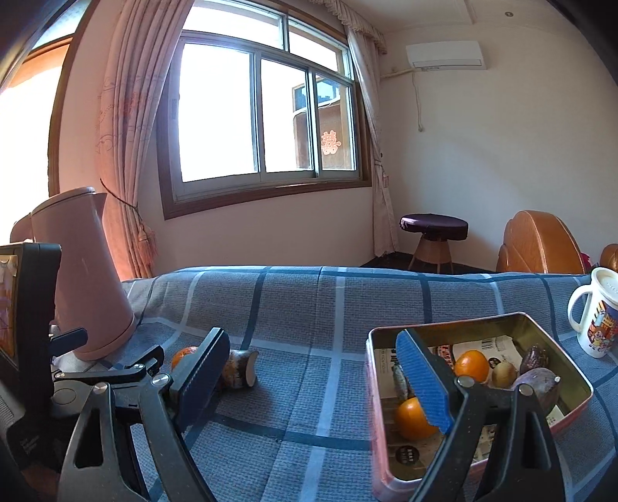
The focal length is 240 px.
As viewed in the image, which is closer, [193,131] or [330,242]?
[193,131]

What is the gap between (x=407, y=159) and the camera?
6.968 ft

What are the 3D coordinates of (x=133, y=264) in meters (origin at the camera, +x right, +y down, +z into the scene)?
(-0.704, -0.006, 0.749)

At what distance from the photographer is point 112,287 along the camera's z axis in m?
0.253

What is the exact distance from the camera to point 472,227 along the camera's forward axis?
1916mm

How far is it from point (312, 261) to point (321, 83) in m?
1.511

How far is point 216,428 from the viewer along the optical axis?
6.14 inches

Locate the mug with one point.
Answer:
(597,313)

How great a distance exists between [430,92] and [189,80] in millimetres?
2143

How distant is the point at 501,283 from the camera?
243 mm

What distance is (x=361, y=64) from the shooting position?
1.547 metres

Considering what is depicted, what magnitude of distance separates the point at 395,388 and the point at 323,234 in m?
1.627

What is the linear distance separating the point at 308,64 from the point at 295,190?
108.7 cm

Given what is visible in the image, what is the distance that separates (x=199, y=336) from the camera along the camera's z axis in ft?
0.894

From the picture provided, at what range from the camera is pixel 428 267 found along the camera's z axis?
1.886 meters

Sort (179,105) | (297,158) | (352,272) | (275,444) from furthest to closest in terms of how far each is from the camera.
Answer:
(297,158)
(179,105)
(352,272)
(275,444)

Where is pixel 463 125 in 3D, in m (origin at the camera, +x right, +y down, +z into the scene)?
(1.446, -1.335, 1.611)
